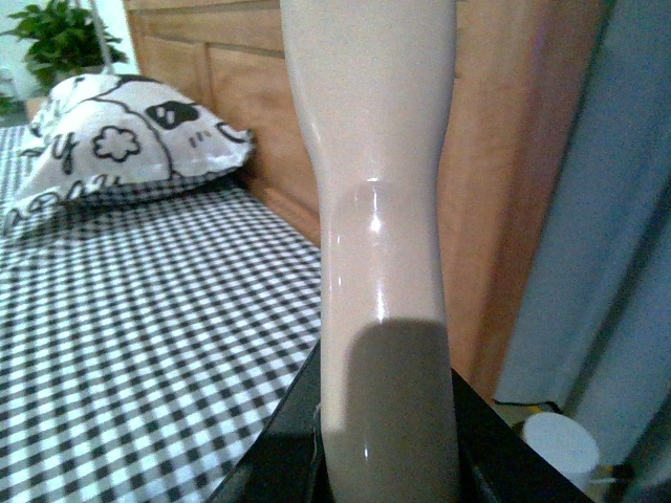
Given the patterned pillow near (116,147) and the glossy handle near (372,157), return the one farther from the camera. The patterned pillow.
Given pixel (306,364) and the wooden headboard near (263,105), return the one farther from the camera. The wooden headboard near (263,105).
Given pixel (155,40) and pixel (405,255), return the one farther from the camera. Pixel (155,40).
